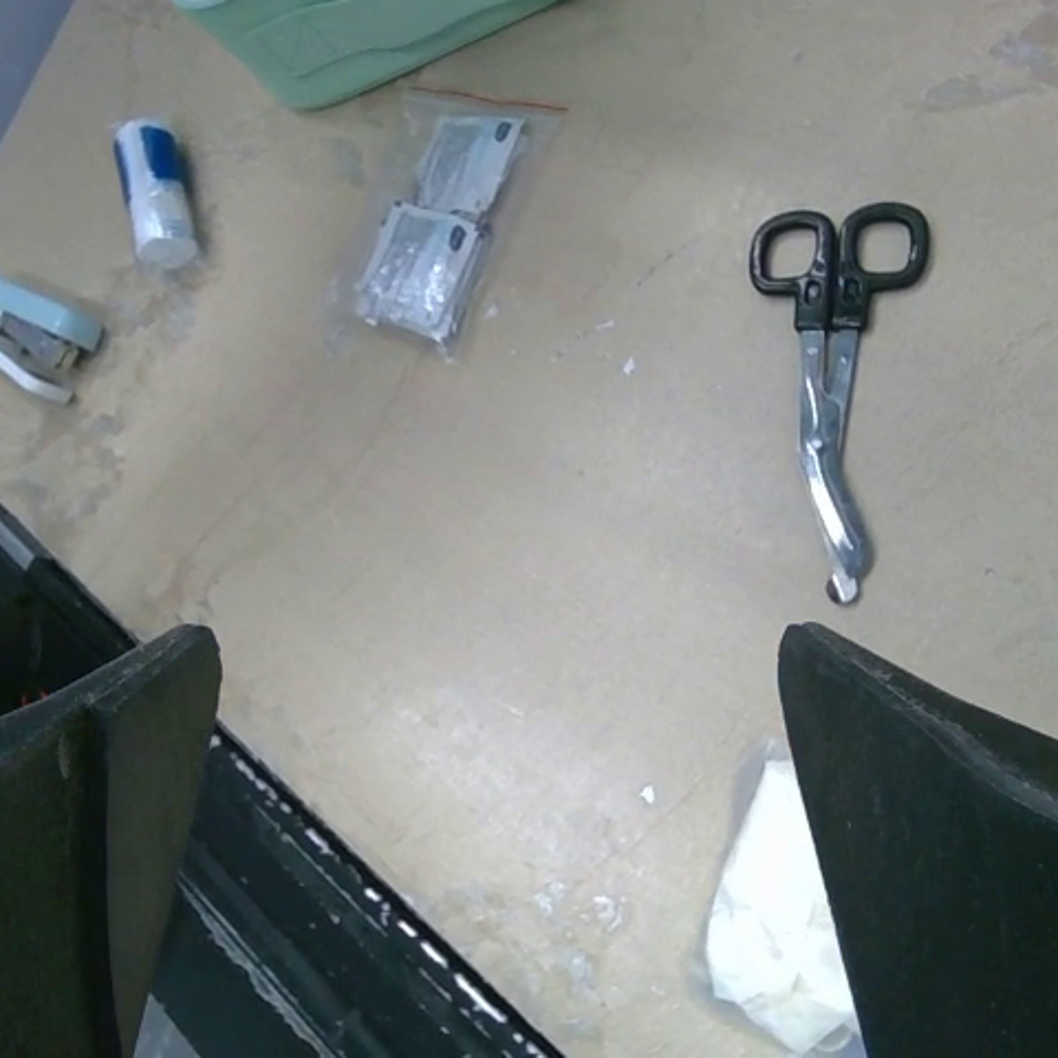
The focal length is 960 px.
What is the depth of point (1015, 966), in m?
0.082
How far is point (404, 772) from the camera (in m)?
0.398
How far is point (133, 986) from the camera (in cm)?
11.6
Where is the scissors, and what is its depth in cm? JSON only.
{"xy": [836, 287], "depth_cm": 34.5}
